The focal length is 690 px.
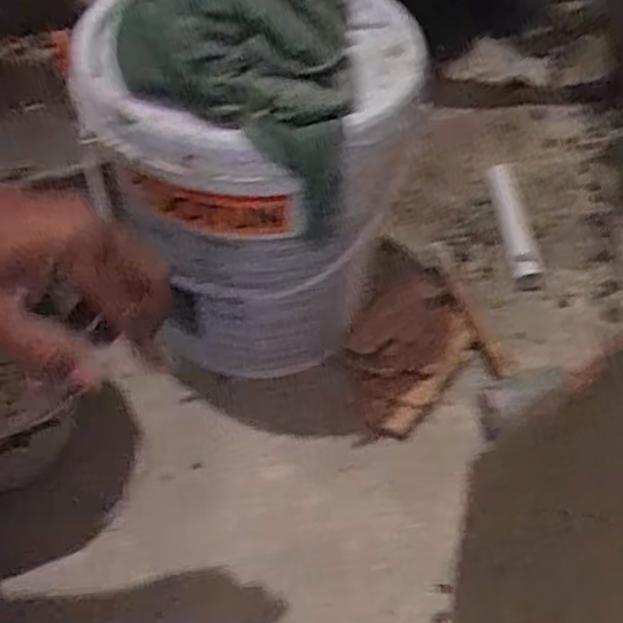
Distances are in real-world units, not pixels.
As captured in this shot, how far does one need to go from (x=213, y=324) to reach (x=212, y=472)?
158mm

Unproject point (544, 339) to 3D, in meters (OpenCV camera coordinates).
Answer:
(0.298, 0.036, 0.877)

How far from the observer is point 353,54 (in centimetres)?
66.1

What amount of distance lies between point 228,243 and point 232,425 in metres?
0.229

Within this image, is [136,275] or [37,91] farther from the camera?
[37,91]

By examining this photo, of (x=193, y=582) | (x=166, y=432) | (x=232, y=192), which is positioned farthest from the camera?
(x=166, y=432)

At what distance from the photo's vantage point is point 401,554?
66.8 cm

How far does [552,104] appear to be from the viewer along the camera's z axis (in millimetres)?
1189

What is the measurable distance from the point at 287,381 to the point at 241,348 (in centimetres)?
7.3

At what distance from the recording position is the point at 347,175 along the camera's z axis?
596mm

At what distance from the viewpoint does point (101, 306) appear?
76.5 cm

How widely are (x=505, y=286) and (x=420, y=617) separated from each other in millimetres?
455

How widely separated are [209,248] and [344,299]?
5.73 inches

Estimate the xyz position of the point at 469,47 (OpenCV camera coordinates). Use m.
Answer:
(0.292, -0.484, 1.299)

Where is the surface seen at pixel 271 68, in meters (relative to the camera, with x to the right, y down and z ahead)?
(-0.032, -0.201, 0.591)

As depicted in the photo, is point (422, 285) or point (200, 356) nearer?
point (200, 356)

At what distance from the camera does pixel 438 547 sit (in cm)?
66.9

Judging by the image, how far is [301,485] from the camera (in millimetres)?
725

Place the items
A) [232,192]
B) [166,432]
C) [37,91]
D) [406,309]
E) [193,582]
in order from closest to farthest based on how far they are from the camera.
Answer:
1. [232,192]
2. [193,582]
3. [166,432]
4. [406,309]
5. [37,91]

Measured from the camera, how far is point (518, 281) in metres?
0.912

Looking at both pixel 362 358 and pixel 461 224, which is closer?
pixel 362 358

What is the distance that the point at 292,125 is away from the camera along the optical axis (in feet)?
1.856

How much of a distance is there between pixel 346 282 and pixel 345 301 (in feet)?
0.108
